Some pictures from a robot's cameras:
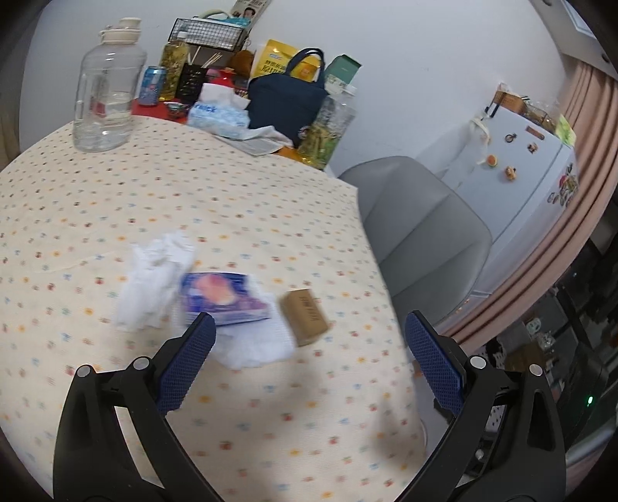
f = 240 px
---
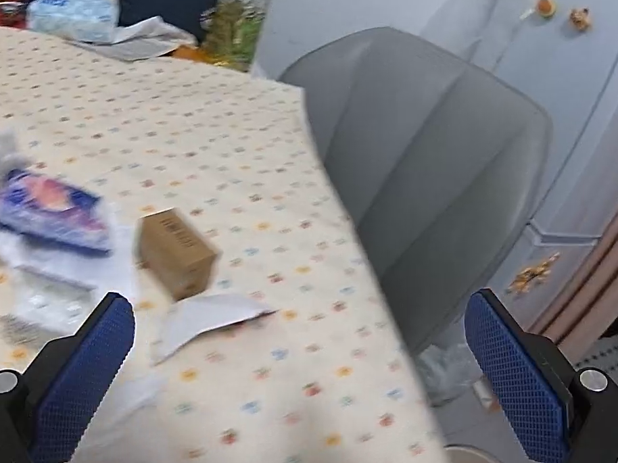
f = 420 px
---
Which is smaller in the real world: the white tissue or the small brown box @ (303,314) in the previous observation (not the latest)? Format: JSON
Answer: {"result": "small brown box"}
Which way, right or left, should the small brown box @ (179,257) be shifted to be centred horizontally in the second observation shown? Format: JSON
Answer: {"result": "right"}
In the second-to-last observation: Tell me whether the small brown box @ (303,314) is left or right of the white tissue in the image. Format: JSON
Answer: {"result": "right"}
